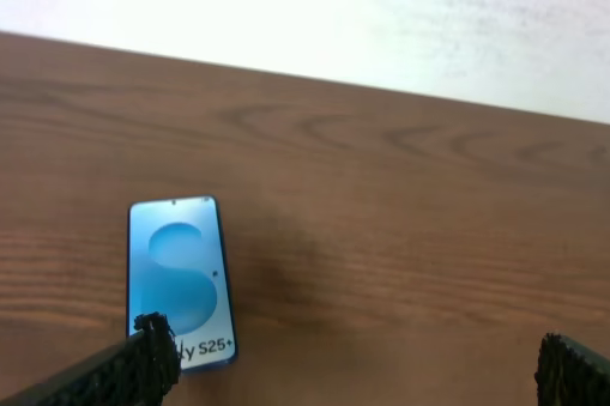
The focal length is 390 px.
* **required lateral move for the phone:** left
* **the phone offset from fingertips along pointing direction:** 7.1 in
